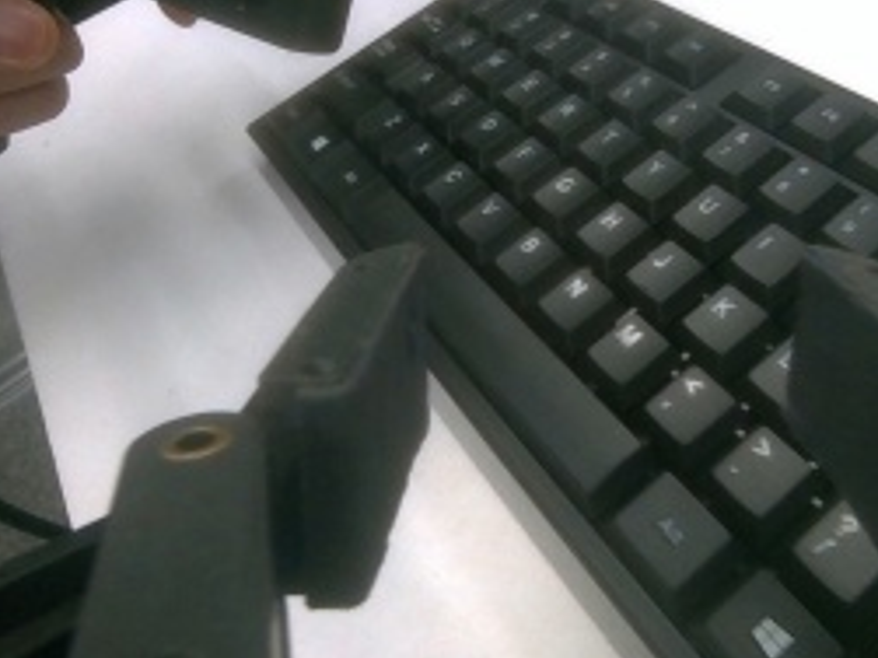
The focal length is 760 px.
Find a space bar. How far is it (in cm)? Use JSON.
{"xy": [582, 442], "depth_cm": 15.4}
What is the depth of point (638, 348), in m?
0.163
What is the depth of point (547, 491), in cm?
15.4
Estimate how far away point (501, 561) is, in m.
0.162
